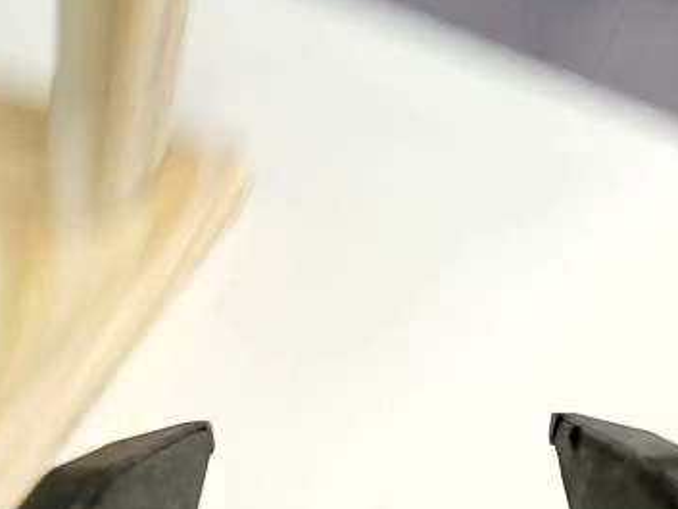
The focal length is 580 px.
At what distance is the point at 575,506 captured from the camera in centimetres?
8.5

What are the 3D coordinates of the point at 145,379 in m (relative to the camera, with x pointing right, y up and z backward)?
(-0.060, -0.039, -0.184)

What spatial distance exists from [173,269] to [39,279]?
0.134ft

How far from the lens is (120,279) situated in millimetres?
207

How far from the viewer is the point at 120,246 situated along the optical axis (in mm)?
218

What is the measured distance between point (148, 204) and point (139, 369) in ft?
0.23

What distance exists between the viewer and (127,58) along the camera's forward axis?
0.621 feet

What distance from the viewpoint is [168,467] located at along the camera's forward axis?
8.4 centimetres

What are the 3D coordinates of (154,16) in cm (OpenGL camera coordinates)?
(-5.1, 6.5, -18.8)

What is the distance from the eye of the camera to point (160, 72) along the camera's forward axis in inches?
7.89

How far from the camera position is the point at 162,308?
0.677 ft

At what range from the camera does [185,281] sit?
0.710 ft

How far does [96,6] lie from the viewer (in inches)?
7.11

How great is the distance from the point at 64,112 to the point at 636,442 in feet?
0.61

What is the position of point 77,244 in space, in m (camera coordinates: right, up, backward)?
(-0.089, 0.002, -0.217)
